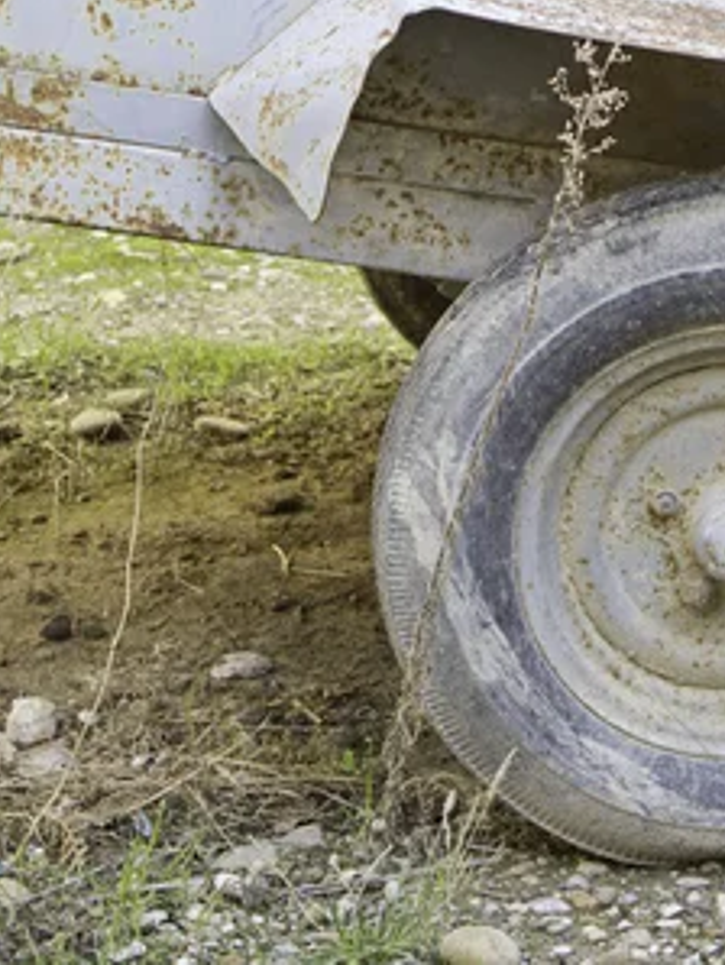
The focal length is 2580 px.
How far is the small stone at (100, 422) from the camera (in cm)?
455.9
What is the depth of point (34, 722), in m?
3.342
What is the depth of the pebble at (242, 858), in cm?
300.0
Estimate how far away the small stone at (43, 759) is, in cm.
325.6
